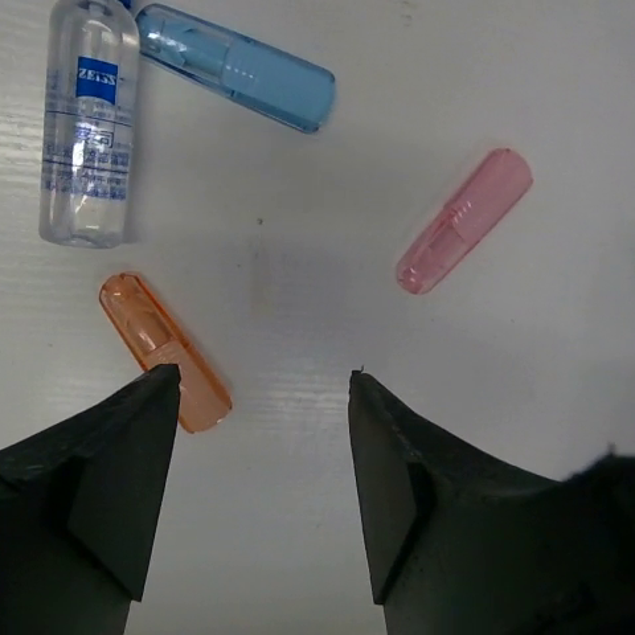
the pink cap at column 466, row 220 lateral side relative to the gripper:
Right.
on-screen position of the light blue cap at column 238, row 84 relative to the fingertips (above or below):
Above.
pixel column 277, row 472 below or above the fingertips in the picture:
Below.
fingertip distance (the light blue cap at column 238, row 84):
13.1 centimeters.
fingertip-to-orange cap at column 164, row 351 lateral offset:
Left by 4.8 centimeters.
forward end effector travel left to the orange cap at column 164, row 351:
5.7 centimeters.
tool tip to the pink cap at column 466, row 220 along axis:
12.1 centimeters.
